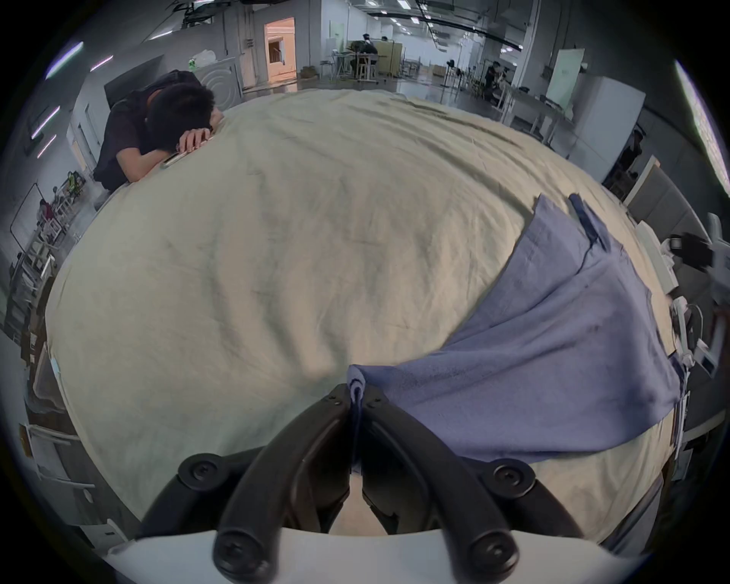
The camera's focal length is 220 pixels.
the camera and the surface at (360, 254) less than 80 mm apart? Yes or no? No.
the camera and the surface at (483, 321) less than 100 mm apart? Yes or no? No.
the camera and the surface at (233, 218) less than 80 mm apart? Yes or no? No.
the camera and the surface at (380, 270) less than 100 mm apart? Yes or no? No.
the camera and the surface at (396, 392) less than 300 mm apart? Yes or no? Yes.
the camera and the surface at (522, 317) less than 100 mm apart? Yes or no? No.
